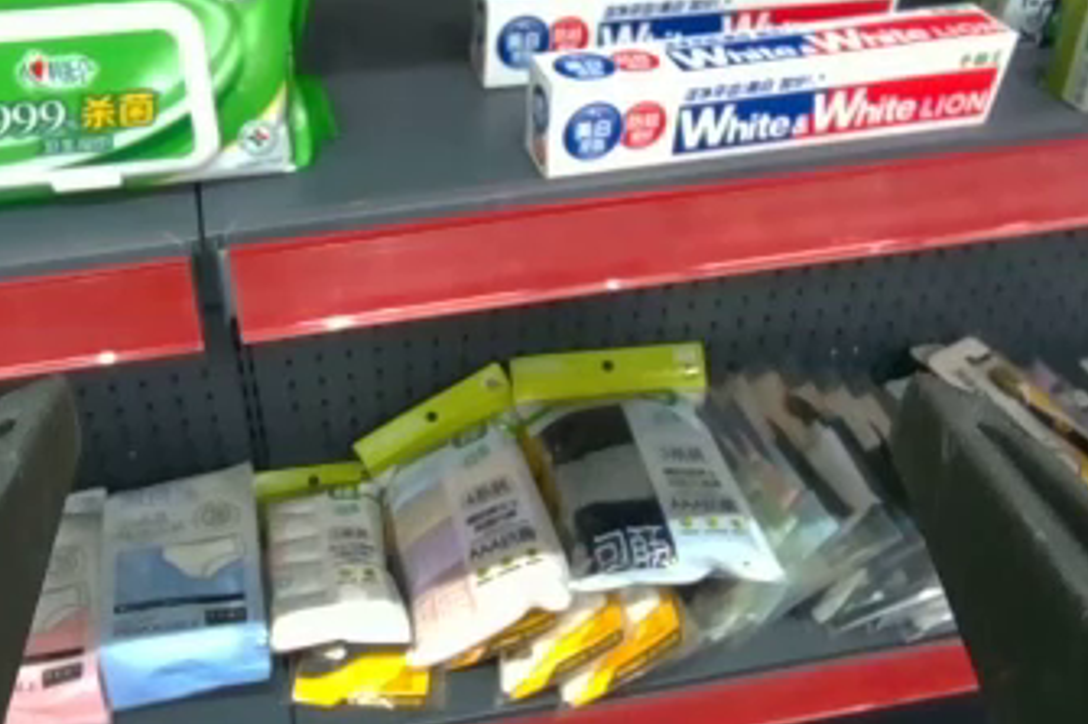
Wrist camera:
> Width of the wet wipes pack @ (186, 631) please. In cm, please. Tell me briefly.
That'd be about 10.6 cm.
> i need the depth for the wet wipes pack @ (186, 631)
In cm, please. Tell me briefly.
About 74.0 cm from the camera.
